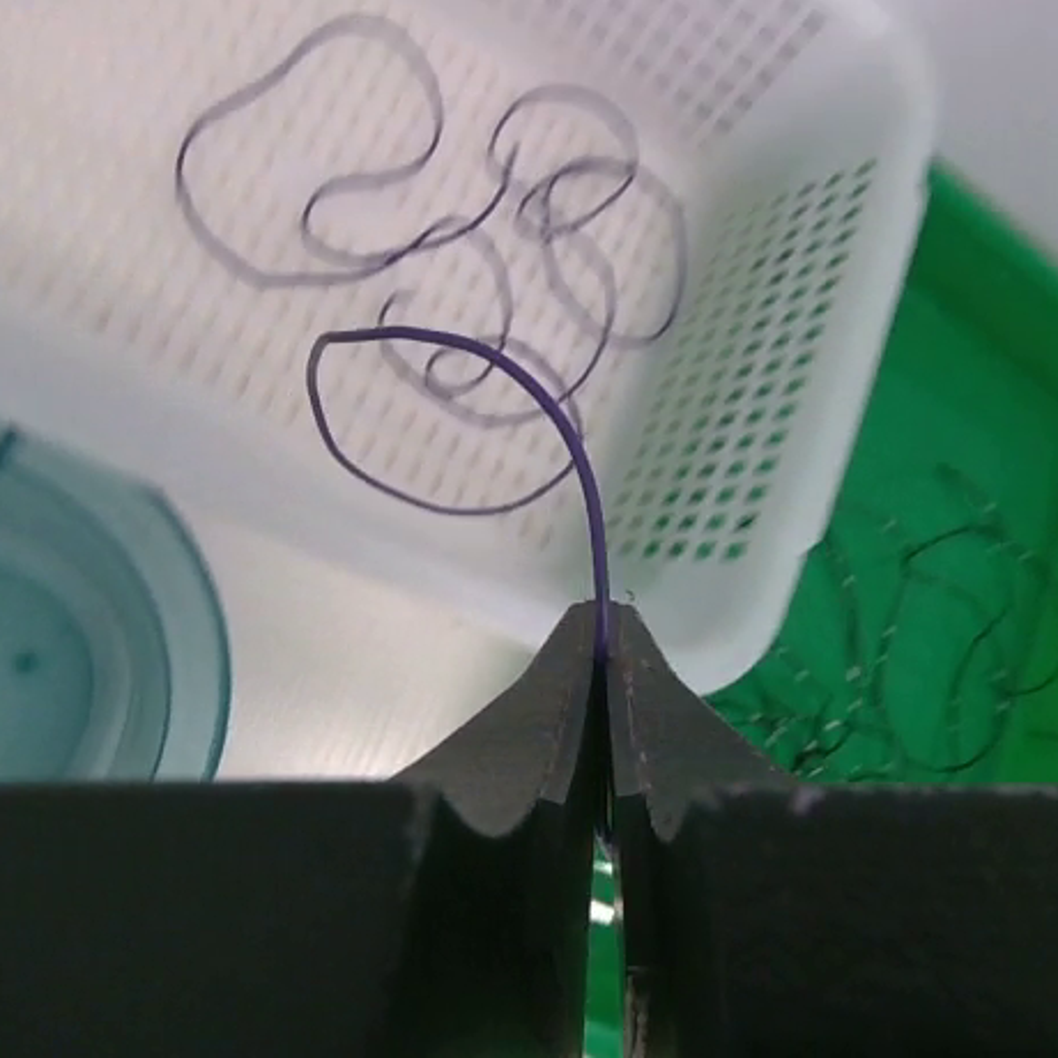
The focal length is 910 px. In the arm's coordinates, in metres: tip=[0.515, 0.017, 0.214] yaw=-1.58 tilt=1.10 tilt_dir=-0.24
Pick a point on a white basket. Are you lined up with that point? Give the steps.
White basket: pixel (44, 288)
Where the gripper would land, going straight down: (384, 651)
Gap right in the picture ≈ -0.116 m
Gap up in the picture ≈ 0.116 m
Picture right, in the arm's axes = (cos(yaw), sin(yaw)) = (cos(-1.58), sin(-1.58)) = (-0.009, -1.000)
Picture up, in the arm's axes = (-sin(yaw), cos(yaw)) = (1.000, -0.009)
Move = gap right × picture right + gap up × picture up = -0.116 × (-0.009, -1.000) + 0.116 × (1.000, -0.009) = (0.117, 0.115) m
Goal = tip + move = (0.515, 0.017) + (0.117, 0.115) = (0.632, 0.132) m
Distance to move = √(0.117² + 0.115²) = 0.164 m
Lined up (within 0.02 m)? 0.164 ≥ 0.02, so no
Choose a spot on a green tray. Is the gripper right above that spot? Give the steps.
Green tray: pixel (1026, 426)
Where the gripper would land, going straight down: (384, 651)
Gap right in the picture ≈ 0.329 m
Gap up in the picture ≈ 0.119 m
Picture right, in the arm's axes = (cos(yaw), sin(yaw)) = (cos(-1.58), sin(-1.58)) = (-0.009, -1.000)
Picture up, in the arm's axes = (-sin(yaw), cos(yaw)) = (1.000, -0.009)
Move = gap right × picture right + gap up × picture up = 0.329 × (-0.009, -1.000) + 0.119 × (1.000, -0.009) = (0.116, -0.330) m
Goal = tip + move = (0.515, 0.017) + (0.116, -0.330) = (0.631, -0.313) m
Distance to move = √(0.116² + (-0.330)²) = 0.350 m
Lined up (within 0.02 m)? 0.350 ≥ 0.02, so no
